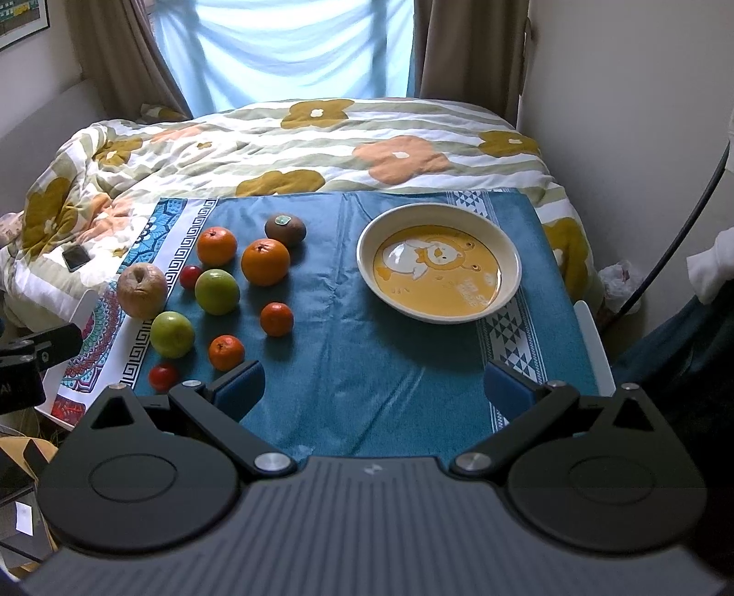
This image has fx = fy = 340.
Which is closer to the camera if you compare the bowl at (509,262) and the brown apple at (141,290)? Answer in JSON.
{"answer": "brown apple"}
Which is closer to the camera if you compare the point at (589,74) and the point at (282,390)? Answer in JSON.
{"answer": "point at (282,390)"}
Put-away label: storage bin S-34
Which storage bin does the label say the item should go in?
The item should go in storage bin S-34.
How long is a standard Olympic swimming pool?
A standard Olympic swimming pool is 50 metres long.
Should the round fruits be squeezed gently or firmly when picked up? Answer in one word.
Gently
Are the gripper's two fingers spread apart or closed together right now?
The gripper is open, with its fingers spread apart.
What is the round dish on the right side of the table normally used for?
Holding or serving food
